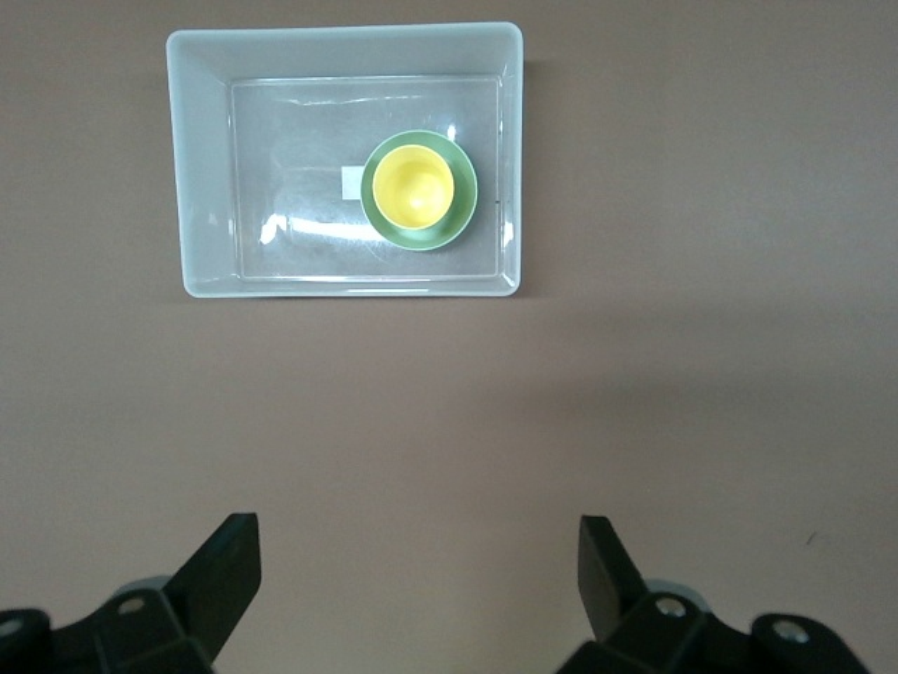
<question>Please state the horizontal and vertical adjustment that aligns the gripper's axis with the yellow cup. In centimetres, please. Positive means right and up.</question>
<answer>(-3.1, +18.7)</answer>
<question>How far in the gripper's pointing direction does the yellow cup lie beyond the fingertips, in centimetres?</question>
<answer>40.5</answer>
